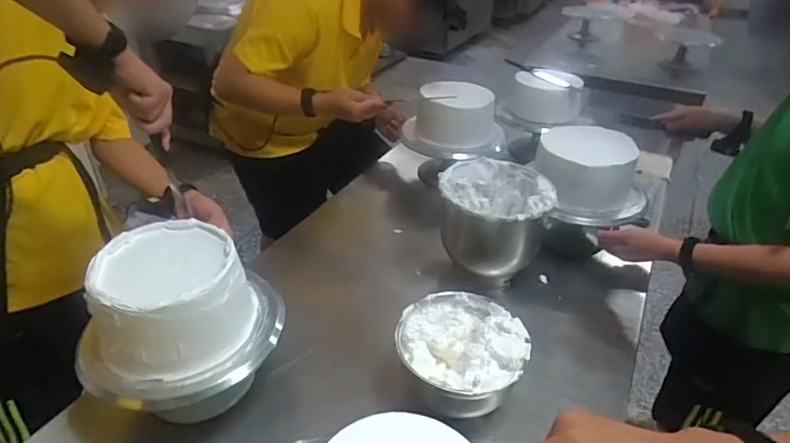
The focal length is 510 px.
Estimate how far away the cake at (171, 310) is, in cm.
71.8
